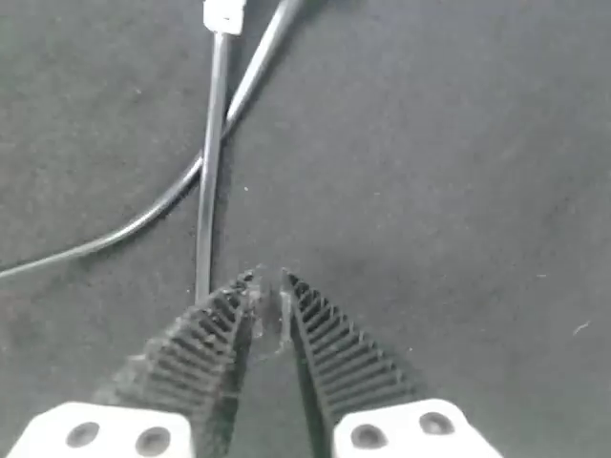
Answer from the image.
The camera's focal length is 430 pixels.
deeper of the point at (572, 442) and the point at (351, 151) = point at (572, 442)
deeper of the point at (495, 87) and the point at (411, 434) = point at (495, 87)
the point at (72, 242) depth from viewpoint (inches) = 5.7
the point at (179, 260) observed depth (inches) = 5.9
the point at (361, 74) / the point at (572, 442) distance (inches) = 7.3
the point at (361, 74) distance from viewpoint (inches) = 5.7
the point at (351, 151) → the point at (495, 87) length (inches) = 2.2
